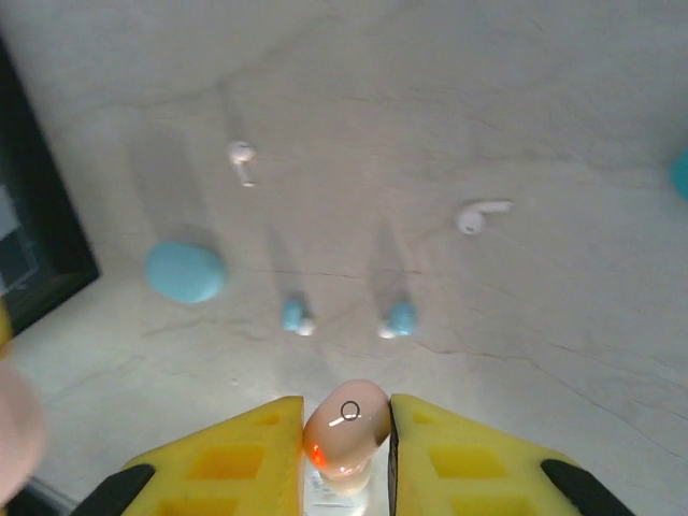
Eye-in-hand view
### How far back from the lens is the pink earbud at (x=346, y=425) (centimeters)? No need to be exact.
~8 cm.

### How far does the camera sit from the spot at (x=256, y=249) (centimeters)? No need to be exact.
~31 cm.

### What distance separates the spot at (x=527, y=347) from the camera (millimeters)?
~252 mm.

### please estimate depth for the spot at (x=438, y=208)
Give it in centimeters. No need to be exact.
~27 cm.

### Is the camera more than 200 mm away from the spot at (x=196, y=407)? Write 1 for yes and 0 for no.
1

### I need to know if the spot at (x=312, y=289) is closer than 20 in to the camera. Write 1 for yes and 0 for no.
1

